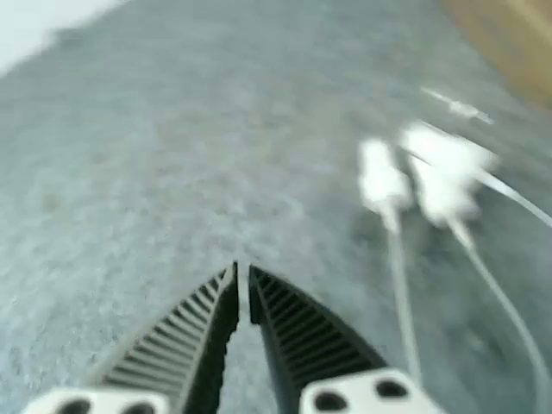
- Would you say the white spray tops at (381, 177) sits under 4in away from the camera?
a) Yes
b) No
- b
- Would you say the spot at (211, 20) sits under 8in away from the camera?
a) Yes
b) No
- b
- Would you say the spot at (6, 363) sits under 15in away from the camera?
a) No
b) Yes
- b
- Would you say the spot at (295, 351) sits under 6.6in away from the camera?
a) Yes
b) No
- a
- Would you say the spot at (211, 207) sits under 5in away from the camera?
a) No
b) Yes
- a
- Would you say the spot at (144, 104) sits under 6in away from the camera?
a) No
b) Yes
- a
